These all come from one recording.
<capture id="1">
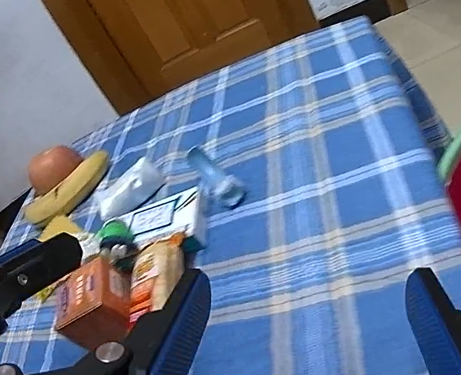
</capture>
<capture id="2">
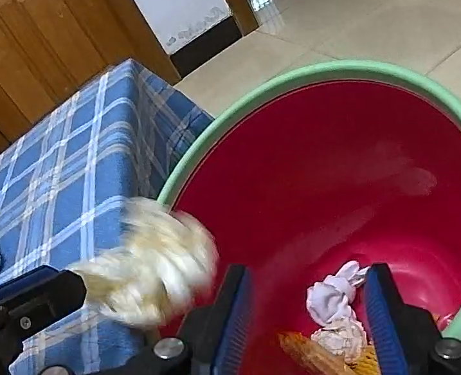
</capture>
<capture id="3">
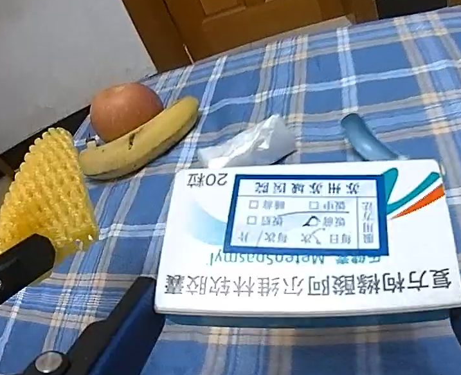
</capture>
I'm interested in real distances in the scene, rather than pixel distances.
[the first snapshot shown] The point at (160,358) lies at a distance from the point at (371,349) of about thirteen centimetres.
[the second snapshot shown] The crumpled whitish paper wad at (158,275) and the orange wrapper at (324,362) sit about twenty-three centimetres from each other.
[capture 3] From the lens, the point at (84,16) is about one hundred forty-seven centimetres away.
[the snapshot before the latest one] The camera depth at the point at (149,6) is one hundred fifty-three centimetres.
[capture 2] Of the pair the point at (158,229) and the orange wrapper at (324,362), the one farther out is the orange wrapper at (324,362).
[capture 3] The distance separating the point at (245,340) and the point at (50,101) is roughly one hundred eighty-four centimetres.
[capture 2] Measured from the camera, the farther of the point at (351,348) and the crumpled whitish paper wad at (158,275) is the point at (351,348).
